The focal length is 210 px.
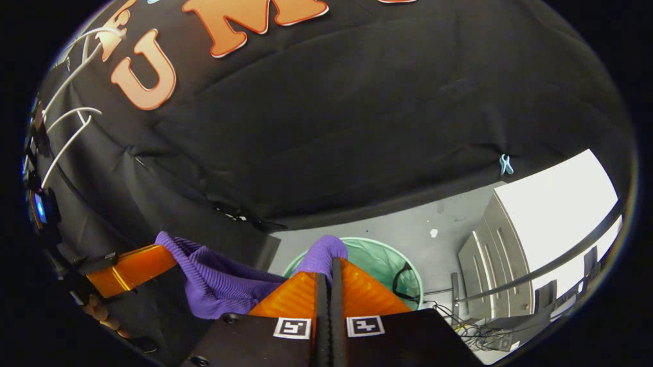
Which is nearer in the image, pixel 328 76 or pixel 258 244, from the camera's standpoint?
pixel 328 76

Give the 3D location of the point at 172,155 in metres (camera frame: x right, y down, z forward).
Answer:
(-0.709, -0.135, 0.749)

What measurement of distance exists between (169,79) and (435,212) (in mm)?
1458

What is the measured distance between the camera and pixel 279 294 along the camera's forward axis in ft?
0.312

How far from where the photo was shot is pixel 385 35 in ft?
1.507

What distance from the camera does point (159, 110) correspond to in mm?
525

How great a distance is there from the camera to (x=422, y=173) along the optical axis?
988mm

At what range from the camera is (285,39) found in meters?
0.444

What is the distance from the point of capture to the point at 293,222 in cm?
124.4

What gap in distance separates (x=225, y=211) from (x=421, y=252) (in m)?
1.133

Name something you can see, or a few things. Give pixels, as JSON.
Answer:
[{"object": "green mesh laundry hamper", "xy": [385, 263]}, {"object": "purple knit garment", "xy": [213, 278]}]

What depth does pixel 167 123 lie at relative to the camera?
0.587 metres

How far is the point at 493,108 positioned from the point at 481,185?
1.915 feet

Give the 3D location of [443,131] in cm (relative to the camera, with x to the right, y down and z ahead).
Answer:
(51.3, -25.1, 76.7)

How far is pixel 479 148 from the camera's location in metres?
0.847

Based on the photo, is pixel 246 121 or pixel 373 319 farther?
pixel 246 121

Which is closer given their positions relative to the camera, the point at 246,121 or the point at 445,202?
the point at 246,121

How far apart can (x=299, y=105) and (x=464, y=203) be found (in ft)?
3.591
